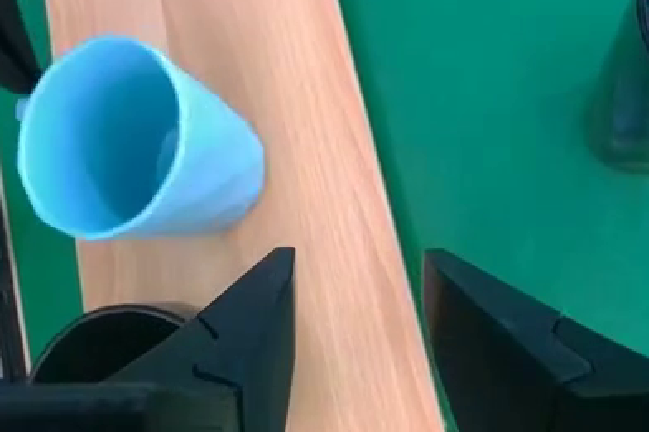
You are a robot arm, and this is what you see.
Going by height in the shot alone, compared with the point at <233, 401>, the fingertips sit higher.
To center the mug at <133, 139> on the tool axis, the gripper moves 116 millimeters to the left and 29 millimeters down.
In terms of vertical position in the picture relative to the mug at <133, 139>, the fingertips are further down.
